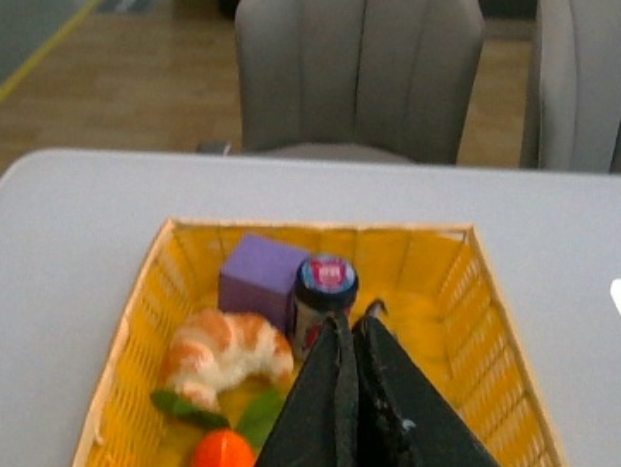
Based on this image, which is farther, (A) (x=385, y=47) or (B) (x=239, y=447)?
(A) (x=385, y=47)

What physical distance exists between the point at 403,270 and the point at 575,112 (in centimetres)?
62.1

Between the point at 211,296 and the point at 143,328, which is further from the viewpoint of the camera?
the point at 211,296

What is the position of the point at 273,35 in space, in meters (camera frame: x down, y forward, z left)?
(-0.373, 1.267, 0.069)

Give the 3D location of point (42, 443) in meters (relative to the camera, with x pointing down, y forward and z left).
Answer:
(0.152, 0.497, 0.195)

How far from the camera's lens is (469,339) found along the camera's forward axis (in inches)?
21.47

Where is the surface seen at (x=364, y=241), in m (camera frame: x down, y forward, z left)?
(0.006, 0.608, -0.047)

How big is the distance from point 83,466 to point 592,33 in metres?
0.997

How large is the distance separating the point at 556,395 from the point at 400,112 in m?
0.855

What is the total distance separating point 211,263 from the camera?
1.996 feet

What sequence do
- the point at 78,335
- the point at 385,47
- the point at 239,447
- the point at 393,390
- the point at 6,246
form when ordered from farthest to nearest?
the point at 385,47
the point at 6,246
the point at 78,335
the point at 239,447
the point at 393,390

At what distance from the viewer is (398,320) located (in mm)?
593

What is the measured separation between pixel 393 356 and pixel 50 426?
485 mm

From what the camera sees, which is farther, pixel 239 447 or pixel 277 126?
pixel 277 126

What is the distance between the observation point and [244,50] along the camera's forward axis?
126.4 centimetres

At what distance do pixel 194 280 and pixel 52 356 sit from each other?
0.134 meters

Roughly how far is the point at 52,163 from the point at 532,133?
71.4 centimetres

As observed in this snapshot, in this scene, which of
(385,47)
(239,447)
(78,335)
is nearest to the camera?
(239,447)

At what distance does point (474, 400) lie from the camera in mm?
510

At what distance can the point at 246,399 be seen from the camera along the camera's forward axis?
0.510 metres

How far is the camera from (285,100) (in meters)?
1.361

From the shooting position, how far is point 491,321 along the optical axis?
52.8 cm

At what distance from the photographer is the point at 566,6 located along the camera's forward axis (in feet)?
3.467
